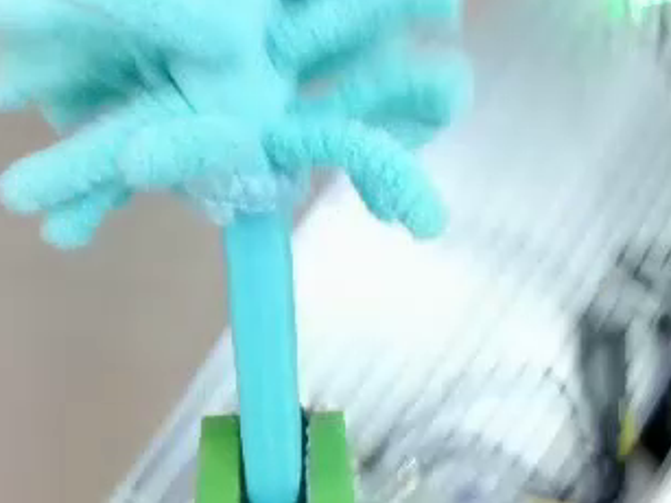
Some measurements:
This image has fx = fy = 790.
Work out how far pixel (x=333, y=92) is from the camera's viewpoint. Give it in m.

0.107 m

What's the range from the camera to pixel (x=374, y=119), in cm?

11.0 cm

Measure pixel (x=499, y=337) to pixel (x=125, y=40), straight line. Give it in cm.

56.5 cm

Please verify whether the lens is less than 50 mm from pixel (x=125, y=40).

no

